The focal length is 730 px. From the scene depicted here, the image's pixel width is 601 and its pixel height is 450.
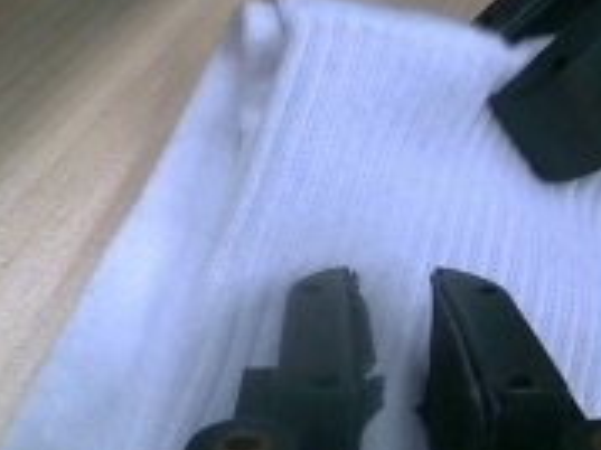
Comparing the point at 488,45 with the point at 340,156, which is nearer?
the point at 340,156

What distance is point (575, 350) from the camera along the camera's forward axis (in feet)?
0.34

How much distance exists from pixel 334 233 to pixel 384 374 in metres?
0.02

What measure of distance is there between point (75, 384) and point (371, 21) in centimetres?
6.8

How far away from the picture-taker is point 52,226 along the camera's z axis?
0.12 m

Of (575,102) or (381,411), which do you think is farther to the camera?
(575,102)

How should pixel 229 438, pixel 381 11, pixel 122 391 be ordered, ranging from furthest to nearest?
pixel 381 11
pixel 122 391
pixel 229 438

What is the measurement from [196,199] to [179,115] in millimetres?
33

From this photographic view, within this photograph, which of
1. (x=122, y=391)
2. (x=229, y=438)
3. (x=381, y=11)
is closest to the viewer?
(x=229, y=438)

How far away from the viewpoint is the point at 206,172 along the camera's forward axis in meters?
0.11

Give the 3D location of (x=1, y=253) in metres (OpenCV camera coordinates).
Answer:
(-0.046, 0.005, 0.113)

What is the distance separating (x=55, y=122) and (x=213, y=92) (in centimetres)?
2.8

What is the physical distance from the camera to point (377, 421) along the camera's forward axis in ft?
0.31

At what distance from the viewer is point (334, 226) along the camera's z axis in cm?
10.3

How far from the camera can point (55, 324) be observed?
109mm

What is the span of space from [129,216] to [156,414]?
0.129 feet

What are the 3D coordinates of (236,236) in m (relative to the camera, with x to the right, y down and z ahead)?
(-0.009, 0.002, 0.101)

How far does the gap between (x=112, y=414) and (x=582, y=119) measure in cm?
8.4

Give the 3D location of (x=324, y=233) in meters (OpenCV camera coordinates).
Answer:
(0.003, 0.001, 0.103)

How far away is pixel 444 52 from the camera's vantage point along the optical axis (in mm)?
114

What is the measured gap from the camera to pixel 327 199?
0.10m

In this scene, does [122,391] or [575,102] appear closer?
[122,391]

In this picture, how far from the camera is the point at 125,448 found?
88mm
